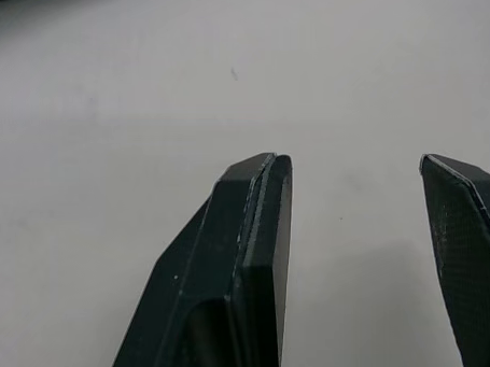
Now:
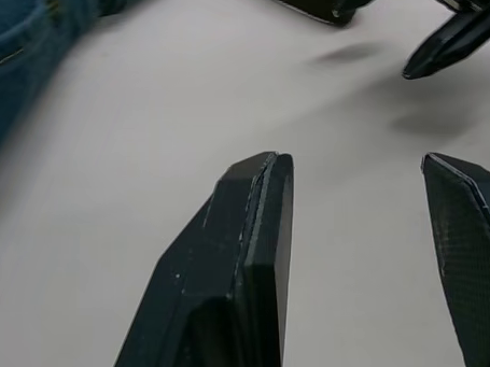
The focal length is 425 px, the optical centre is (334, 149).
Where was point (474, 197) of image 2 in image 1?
on the gripper
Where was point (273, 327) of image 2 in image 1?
on the gripper
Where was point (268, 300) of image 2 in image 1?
on the gripper
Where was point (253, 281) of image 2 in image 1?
on the gripper
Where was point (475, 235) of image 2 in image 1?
on the gripper
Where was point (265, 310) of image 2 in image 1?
on the gripper
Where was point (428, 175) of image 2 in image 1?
on the gripper
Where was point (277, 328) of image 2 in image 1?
on the gripper
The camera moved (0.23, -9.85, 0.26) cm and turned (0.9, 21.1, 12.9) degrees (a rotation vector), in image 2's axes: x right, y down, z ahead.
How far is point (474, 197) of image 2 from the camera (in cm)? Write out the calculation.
Match in image 1: it moves with the camera, so can't triangulate
Depth: about 7.1 cm
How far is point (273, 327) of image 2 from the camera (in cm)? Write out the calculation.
Match in image 1: it moves with the camera, so can't triangulate
Depth: about 6.3 cm
